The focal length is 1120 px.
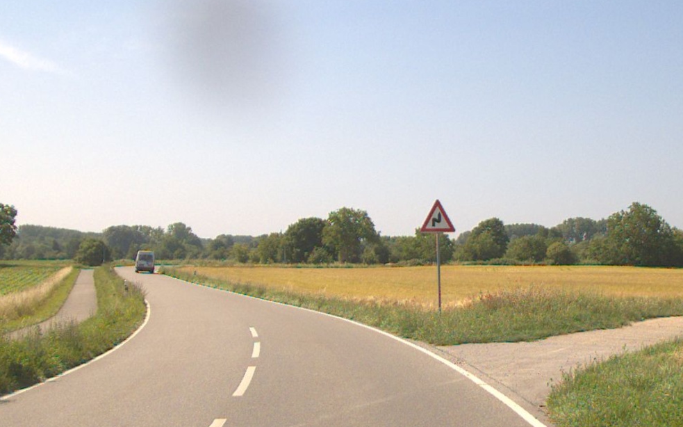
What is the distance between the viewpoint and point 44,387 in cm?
1595

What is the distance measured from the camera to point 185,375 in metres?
16.4

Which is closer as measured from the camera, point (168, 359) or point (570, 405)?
point (570, 405)

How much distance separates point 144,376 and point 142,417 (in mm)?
5185

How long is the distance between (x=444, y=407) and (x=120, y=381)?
240 inches

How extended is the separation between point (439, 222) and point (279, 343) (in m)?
5.65

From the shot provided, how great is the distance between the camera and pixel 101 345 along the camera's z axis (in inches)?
905

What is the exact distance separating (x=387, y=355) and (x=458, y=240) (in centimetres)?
791

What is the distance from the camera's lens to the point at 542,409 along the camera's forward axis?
37.8 ft

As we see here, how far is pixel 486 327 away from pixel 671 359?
26.2ft

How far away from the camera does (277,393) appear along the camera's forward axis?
528 inches

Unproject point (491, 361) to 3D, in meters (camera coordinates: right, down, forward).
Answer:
(2.28, 2.15, 16.86)

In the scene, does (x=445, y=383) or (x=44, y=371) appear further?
(x=44, y=371)

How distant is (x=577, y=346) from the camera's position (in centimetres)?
1846

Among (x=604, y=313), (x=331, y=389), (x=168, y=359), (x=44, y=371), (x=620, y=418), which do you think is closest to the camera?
(x=620, y=418)

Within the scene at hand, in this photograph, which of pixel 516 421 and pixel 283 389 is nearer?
pixel 516 421

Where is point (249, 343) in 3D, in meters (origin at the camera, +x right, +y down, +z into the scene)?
(-1.86, 2.51, 22.85)

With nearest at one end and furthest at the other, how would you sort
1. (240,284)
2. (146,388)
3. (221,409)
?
1. (221,409)
2. (146,388)
3. (240,284)

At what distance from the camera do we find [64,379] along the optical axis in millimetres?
17313

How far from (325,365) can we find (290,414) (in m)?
5.45

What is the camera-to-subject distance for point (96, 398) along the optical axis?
45.7 ft

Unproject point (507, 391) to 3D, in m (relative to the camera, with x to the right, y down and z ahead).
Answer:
(1.96, 2.01, 13.12)

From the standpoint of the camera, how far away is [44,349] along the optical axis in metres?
17.6
